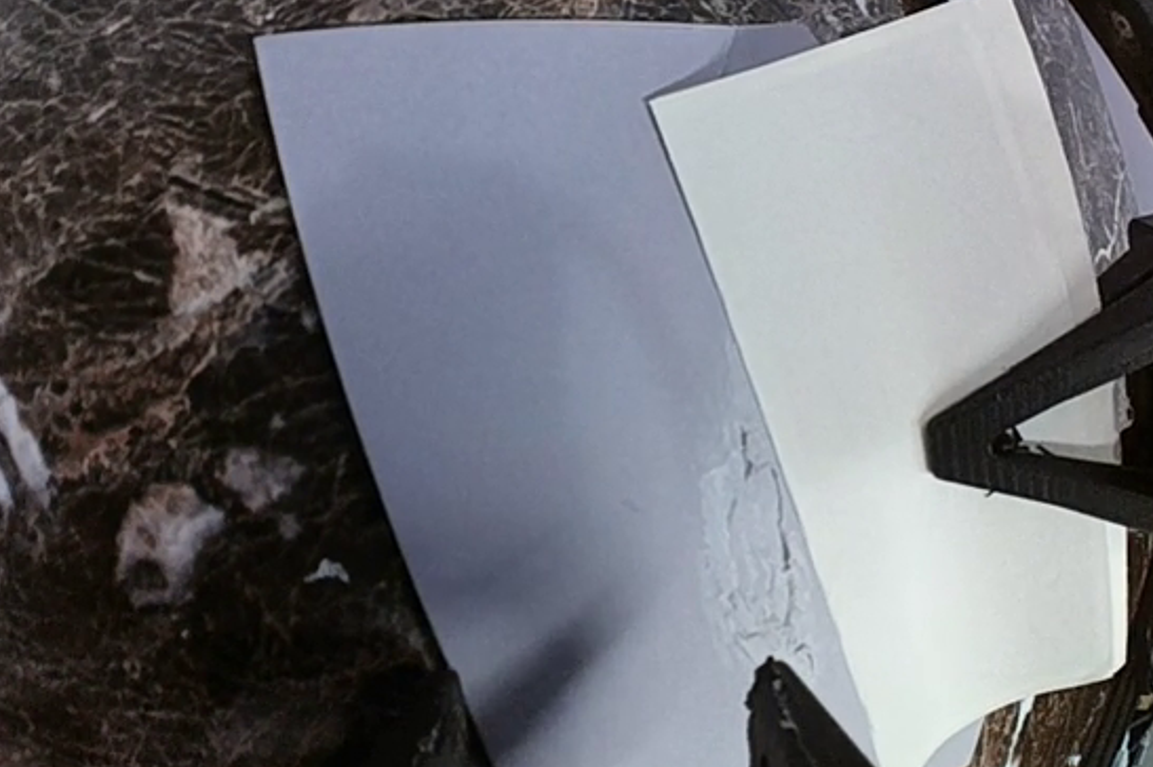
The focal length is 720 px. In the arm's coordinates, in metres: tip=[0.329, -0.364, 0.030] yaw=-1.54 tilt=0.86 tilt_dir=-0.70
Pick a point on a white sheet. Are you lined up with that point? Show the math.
White sheet: at (875, 178)
Where the gripper would land if lowered vertically: (546, 673)
Gap right in the image ~ 0.064 m
Gap up in the image ~ 0.089 m
Image right, in the arm's axes = (cos(yaw), sin(yaw)) = (cos(-1.54), sin(-1.54)) = (0.031, -1.000)
Image up, in the arm's axes = (-sin(yaw), cos(yaw)) = (1.000, 0.031)
Move = gap right * image right + gap up * image up = 0.064 * (0.031, -1.000) + 0.089 * (1.000, 0.031) = (0.091, -0.061) m
Goal = tip + move = (0.329, -0.364) + (0.091, -0.061) = (0.420, -0.425) m
Distance to move = sqrt(0.091**2 + (-0.061)**2) = 0.110 m
Lined up (within 0.02 m)? 0.110 >= 0.02, so no
